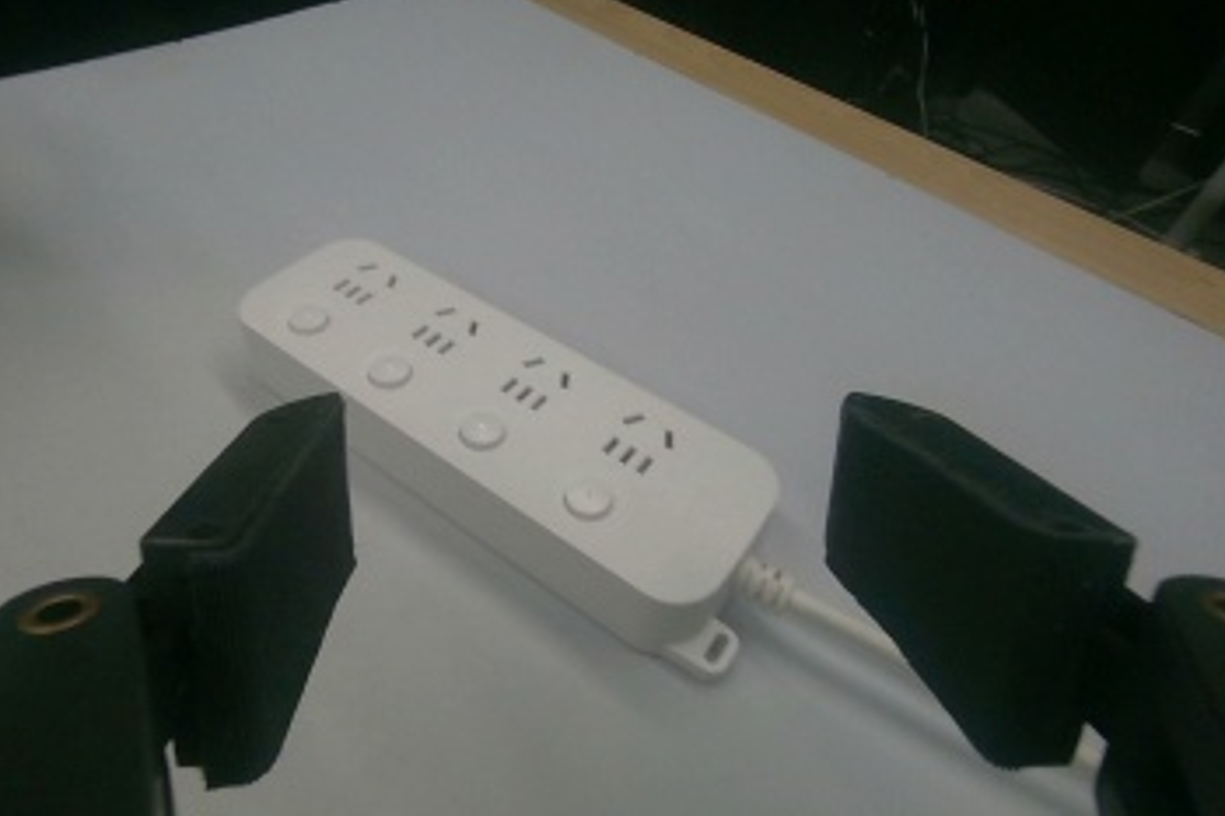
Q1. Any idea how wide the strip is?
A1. ~7.4cm

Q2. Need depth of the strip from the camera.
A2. ~25.3cm

